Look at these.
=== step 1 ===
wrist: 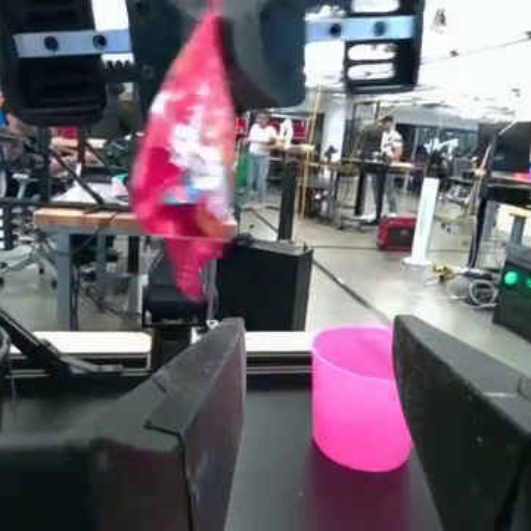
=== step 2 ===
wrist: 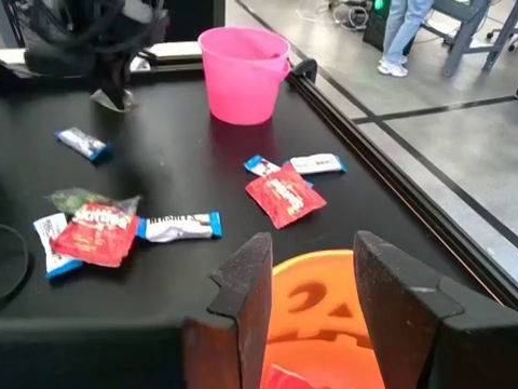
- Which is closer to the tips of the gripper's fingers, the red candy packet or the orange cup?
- the orange cup
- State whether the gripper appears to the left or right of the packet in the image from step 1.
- right
